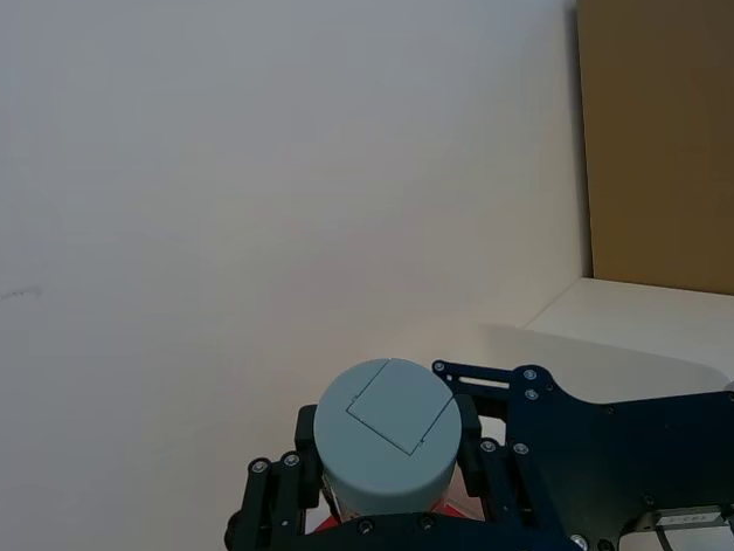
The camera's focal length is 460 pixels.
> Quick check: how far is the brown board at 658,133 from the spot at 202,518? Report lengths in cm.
About 82.5 cm apart.
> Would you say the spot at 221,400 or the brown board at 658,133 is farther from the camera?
The brown board at 658,133, I'd say.
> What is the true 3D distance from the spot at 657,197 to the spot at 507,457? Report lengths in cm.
I get 77.9 cm.
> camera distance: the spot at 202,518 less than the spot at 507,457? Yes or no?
No.
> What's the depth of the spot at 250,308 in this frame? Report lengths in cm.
Around 45.6 cm.
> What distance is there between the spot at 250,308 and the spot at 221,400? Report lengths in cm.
9.3 cm or so.
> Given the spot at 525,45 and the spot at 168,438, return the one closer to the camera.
The spot at 168,438 sits closer.
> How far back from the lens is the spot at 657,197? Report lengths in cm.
Around 76.6 cm.
